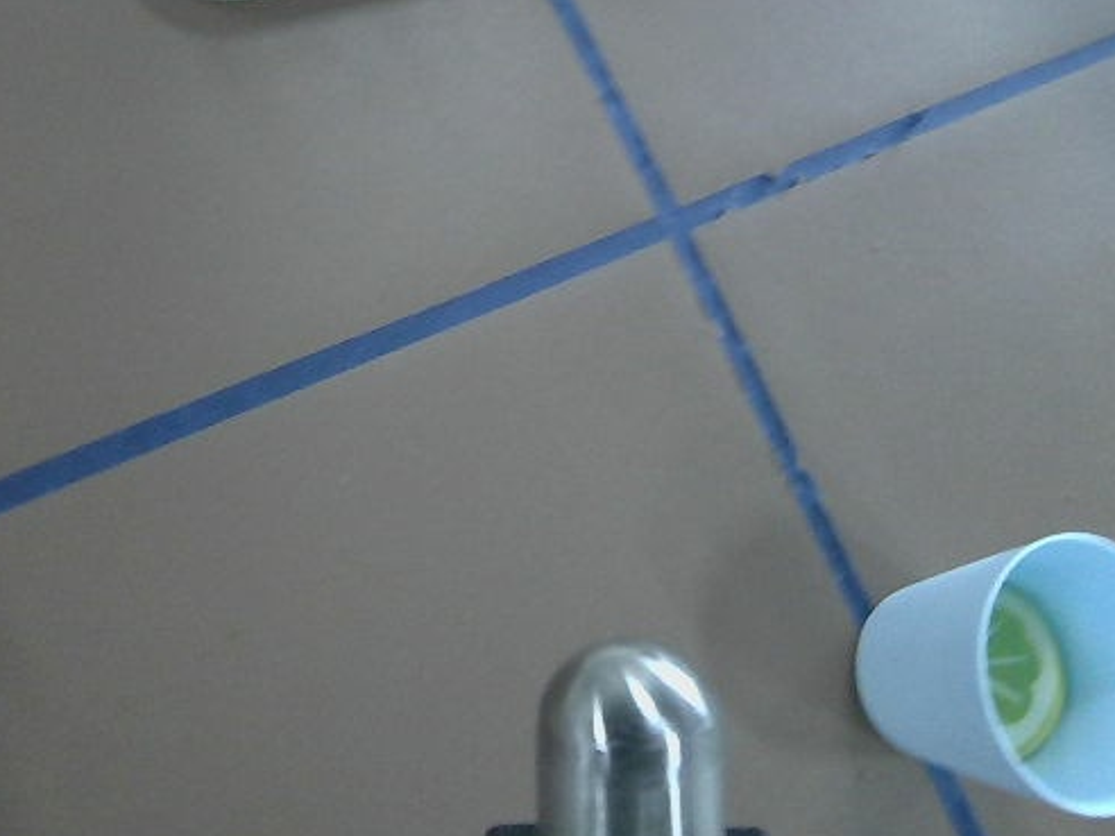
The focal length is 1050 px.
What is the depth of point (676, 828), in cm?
13.4
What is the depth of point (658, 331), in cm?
39.3
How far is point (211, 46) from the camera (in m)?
0.38
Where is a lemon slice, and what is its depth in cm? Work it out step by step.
Pixel: (1023, 669)
Endpoints: (1012, 590), (1039, 749)
Size in pixels = sqrt((1039 - 1012)^2 + (749 - 590)^2) = 161 px
Physical size ≈ 5.0 cm
Distance from the camera = focal length * physical size / size in pixels = 1050 * 5.0 / 161 = 32.6 cm
